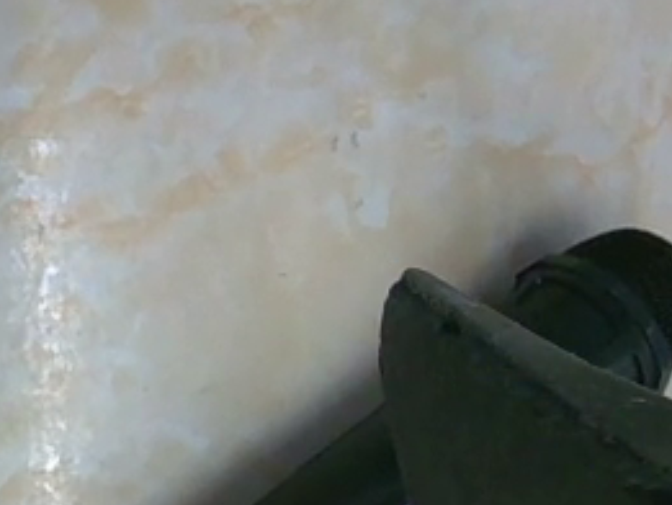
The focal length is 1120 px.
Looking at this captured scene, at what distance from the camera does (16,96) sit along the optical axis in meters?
0.27

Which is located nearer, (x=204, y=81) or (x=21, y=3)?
(x=21, y=3)

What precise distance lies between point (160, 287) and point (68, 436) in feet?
0.15

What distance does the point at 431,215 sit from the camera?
1.163 ft

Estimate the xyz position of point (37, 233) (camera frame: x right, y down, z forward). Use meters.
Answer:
(-0.076, -0.004, 0.277)

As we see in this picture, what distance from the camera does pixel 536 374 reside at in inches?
4.42

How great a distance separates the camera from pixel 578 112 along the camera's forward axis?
1.271ft

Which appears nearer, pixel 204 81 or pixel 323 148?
pixel 204 81

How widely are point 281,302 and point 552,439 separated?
0.729ft

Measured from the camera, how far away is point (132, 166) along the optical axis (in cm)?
29.1

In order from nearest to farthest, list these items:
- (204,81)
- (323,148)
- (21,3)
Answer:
(21,3) < (204,81) < (323,148)

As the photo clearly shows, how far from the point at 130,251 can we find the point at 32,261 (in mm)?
28

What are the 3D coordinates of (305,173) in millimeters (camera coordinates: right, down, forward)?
(-10, -23, 325)

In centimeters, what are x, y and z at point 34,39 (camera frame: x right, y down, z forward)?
(-7.5, -5.4, 27.1)

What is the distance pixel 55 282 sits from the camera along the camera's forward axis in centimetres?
28.1

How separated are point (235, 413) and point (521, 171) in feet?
0.41

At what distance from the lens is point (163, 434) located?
30.5cm

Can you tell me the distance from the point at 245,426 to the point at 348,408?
0.04m

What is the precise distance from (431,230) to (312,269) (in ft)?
0.15

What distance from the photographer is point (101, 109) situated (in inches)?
11.21

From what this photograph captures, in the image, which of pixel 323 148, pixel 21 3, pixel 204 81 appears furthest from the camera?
pixel 323 148

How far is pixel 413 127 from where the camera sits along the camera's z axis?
348 mm
